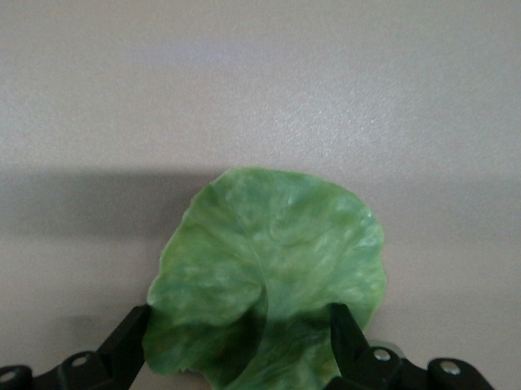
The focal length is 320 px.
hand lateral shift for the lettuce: Right by 0.5 inches.
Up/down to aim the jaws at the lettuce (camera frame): Up.
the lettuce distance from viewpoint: 5.3 inches.
